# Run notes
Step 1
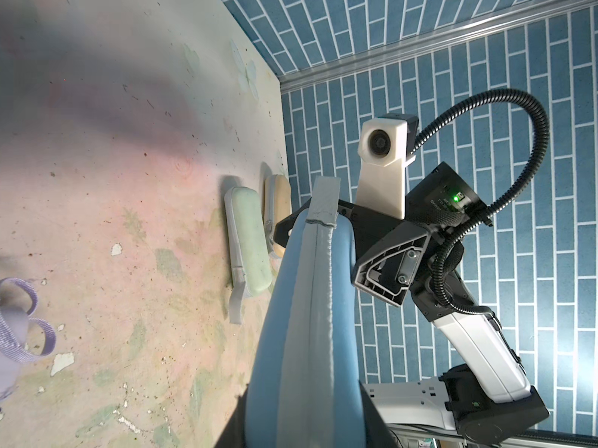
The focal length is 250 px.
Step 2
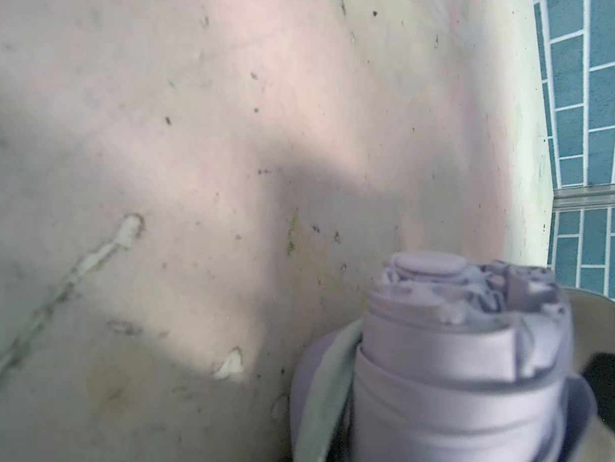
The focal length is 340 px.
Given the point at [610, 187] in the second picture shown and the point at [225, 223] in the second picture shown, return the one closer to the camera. The point at [225, 223] in the second picture shown.
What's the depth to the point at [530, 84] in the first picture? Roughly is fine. Approximately 62 cm.
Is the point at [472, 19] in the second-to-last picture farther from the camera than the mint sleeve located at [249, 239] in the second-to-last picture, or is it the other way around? The point at [472, 19] in the second-to-last picture.
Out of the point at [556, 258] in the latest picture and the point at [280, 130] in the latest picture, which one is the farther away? The point at [556, 258] in the latest picture.
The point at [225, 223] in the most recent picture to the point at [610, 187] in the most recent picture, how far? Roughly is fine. Approximately 84 cm.
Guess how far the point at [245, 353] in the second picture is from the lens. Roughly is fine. Approximately 8 cm.
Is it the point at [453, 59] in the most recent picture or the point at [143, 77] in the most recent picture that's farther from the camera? The point at [453, 59] in the most recent picture.
